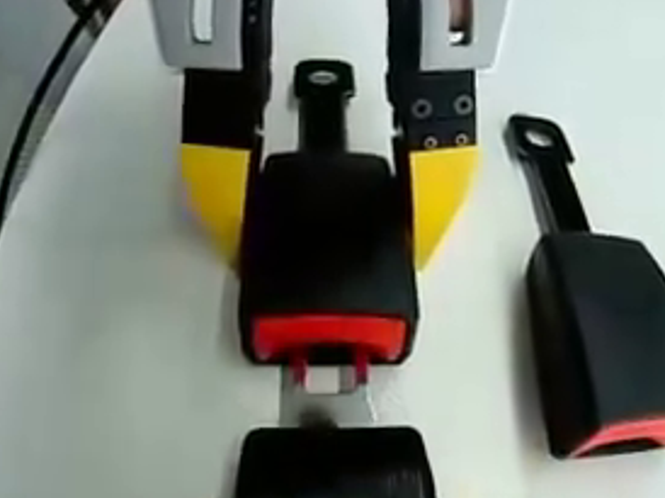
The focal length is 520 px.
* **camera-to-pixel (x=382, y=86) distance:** 24.2 centimetres.
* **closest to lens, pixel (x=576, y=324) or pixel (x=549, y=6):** Pixel (x=576, y=324).
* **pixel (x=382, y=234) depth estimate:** 14.8 centimetres.
